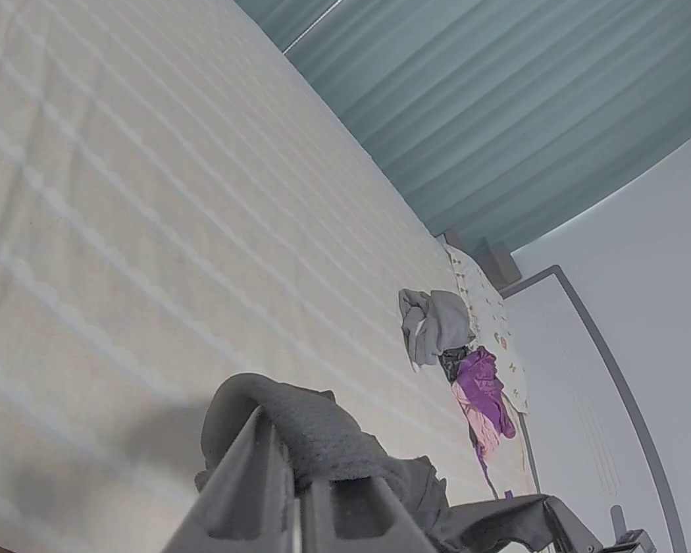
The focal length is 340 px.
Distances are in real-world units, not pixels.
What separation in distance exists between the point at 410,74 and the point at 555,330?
1.36 meters

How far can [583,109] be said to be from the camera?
1.45 m

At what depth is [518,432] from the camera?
1225 mm

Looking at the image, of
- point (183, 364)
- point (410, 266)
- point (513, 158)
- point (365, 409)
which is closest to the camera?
point (183, 364)

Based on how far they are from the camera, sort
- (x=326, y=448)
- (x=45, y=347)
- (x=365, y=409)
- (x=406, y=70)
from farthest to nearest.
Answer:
(x=406, y=70) > (x=365, y=409) > (x=45, y=347) > (x=326, y=448)

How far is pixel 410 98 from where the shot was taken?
1.50m

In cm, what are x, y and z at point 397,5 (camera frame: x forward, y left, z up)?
(123.2, -27.1, 118.4)

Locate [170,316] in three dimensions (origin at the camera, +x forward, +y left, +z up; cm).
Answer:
(30.7, 17.0, -4.3)

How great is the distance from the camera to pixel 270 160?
2.063 ft

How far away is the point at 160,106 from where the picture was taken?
0.42m

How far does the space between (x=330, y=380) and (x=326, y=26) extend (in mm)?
1522

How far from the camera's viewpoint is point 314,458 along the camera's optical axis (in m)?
0.07

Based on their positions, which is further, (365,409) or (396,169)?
(396,169)

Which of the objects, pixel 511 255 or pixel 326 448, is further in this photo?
pixel 511 255

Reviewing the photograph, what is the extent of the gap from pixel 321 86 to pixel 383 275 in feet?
3.73

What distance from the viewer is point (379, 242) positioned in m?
0.92

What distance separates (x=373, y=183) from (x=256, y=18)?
3.261ft

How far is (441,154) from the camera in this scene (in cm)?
167.2

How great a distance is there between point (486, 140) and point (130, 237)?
1.74 m

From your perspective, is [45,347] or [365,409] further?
[365,409]

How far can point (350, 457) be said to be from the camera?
0.08m

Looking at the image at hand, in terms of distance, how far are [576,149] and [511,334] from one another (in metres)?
1.04

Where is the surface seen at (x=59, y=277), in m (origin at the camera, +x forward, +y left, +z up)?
(0.226, 0.237, -0.007)
